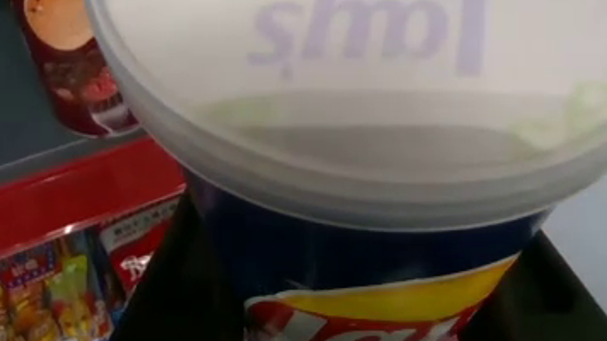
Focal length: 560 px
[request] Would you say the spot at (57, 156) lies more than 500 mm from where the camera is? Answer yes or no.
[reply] no
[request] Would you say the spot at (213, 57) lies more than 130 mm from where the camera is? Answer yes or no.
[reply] no
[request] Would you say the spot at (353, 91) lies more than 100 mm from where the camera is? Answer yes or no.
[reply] no
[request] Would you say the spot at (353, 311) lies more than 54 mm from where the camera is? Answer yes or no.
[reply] yes
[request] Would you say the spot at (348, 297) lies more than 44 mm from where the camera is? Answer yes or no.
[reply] yes
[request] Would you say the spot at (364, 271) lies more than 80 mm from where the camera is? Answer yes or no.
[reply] no
